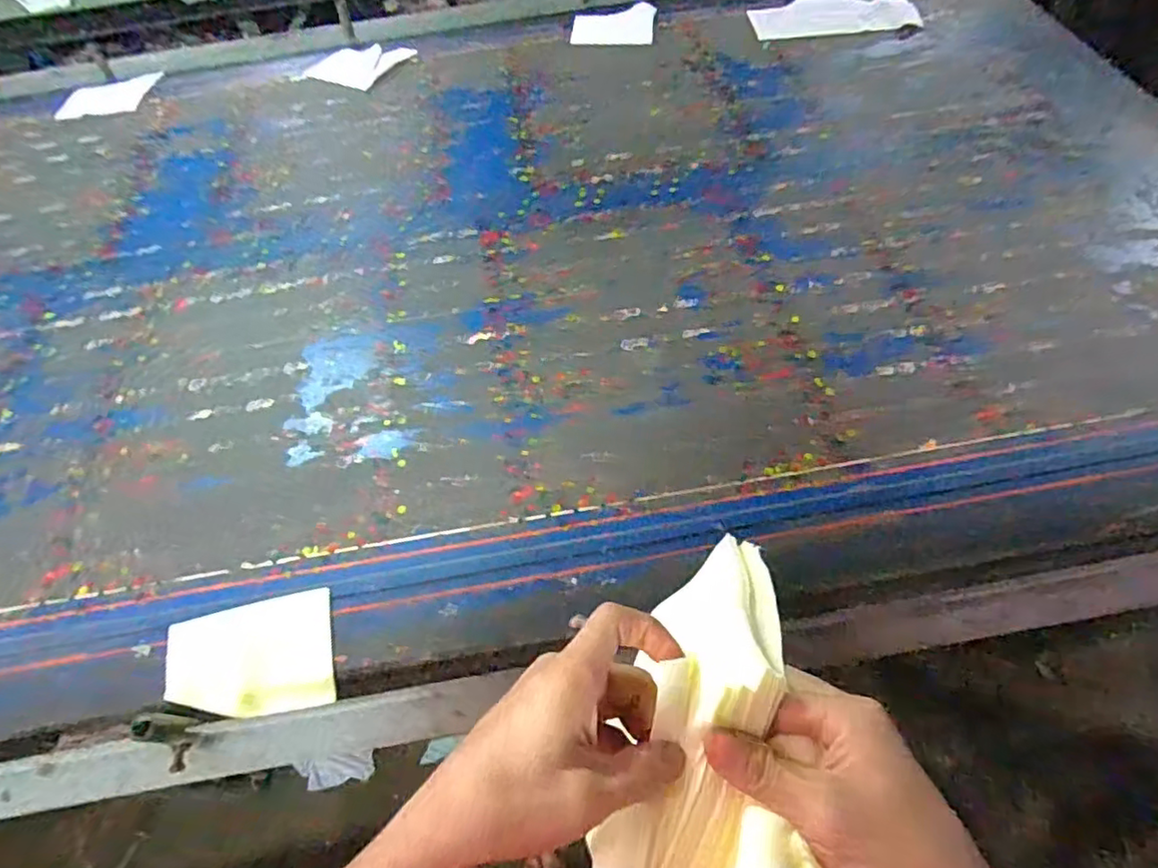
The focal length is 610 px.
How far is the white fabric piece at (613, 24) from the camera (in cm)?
119.5
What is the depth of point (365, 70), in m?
1.161
